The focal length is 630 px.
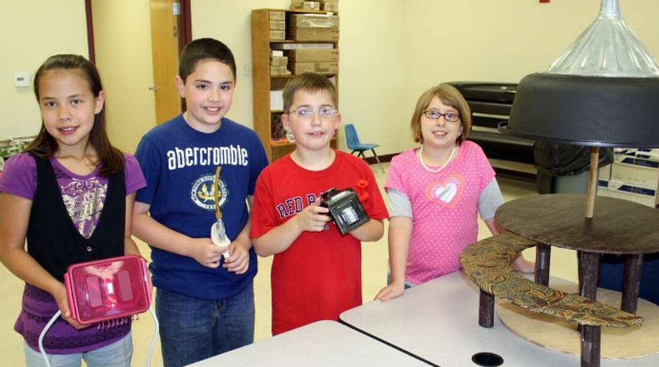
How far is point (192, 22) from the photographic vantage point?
598 centimetres

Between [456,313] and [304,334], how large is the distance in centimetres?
42

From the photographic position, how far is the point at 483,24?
6.80 meters

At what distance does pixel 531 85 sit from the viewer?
1.45 meters

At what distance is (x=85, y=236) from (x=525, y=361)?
1101 millimetres

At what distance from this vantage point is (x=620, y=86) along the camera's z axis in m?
1.33

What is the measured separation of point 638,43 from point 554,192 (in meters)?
3.98

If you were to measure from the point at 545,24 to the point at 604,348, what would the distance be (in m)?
5.38

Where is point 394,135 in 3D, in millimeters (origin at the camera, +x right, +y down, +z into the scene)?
(819, -602, 7869)

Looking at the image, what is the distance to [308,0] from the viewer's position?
21.4ft

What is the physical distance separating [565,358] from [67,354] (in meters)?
1.21

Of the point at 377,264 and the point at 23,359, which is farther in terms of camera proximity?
the point at 377,264

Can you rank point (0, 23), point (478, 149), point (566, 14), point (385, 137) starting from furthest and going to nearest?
point (385, 137)
point (566, 14)
point (0, 23)
point (478, 149)

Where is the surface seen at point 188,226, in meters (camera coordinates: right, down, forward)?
(-0.41, 0.12, 1.83)

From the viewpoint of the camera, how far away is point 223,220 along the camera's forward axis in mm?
1867

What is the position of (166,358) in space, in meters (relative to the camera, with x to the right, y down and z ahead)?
(-0.50, 0.54, 1.91)

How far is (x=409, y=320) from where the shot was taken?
5.36 feet

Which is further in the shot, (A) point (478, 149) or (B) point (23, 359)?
(B) point (23, 359)

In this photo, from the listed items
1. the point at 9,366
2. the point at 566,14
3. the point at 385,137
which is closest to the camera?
the point at 9,366

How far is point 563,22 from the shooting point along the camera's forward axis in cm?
607

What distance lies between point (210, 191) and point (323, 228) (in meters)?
0.40

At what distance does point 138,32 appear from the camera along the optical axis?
6.93 meters

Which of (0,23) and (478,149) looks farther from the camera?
(0,23)
